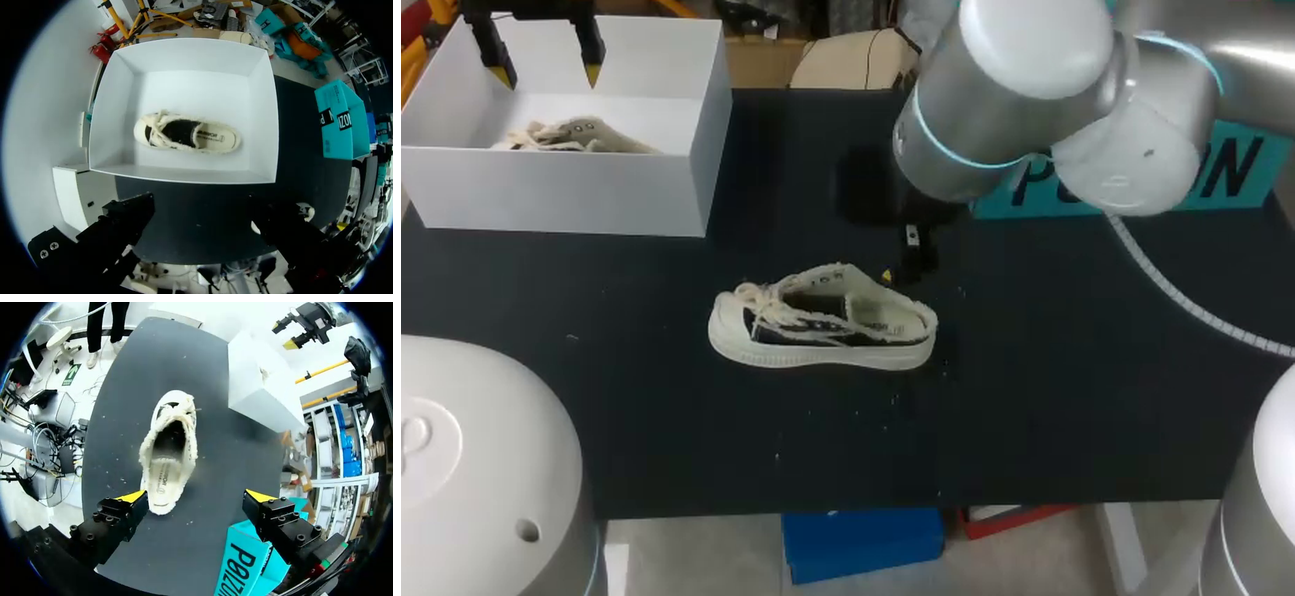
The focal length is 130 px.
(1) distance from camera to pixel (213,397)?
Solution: 14.4 inches.
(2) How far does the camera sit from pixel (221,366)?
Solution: 16.0 inches.
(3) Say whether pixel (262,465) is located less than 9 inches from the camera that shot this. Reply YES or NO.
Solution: NO.
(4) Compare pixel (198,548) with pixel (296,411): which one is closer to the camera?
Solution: Pixel (198,548).
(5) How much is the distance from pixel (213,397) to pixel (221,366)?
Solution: 6.2 inches.
